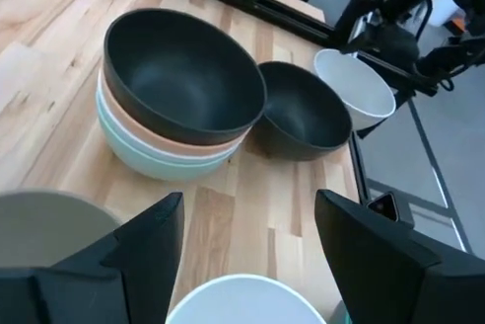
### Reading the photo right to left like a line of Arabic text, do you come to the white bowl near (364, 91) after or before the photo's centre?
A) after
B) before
B) before

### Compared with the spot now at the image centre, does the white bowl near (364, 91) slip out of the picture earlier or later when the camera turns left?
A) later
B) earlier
B) earlier

